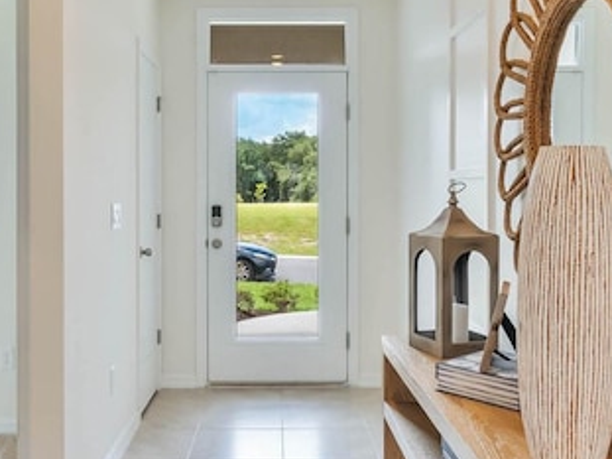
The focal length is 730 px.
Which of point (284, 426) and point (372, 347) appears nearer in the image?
point (284, 426)

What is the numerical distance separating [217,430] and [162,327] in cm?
102

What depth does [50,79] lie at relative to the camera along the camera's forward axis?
2391mm

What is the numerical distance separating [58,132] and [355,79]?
2.51 m

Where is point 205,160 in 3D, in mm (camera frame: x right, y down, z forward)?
(-623, -425, 4522)

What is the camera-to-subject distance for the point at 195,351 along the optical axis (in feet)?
15.0

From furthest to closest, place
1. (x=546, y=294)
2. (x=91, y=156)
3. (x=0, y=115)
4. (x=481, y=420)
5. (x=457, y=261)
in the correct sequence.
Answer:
(x=0, y=115) → (x=91, y=156) → (x=457, y=261) → (x=481, y=420) → (x=546, y=294)

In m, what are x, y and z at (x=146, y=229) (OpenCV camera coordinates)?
(-0.89, 0.00, 4.06)

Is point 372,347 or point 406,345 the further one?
point 372,347

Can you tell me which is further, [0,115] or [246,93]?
[246,93]

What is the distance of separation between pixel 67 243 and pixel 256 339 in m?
2.28

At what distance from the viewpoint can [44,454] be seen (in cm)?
239

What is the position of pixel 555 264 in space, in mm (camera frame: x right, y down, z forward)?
(380, 54, 1124)

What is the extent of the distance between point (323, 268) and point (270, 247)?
0.36 m

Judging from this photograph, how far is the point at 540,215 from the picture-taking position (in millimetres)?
1155

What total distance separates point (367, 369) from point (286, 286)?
0.73 metres

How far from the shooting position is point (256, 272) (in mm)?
4608

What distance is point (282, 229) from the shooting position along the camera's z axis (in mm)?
4584

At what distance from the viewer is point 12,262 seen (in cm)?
362

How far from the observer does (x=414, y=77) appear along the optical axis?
13.2 feet

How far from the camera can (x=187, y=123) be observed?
452 centimetres

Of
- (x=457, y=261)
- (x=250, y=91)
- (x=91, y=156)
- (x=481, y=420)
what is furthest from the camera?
(x=250, y=91)

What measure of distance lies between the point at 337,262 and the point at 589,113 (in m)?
2.98
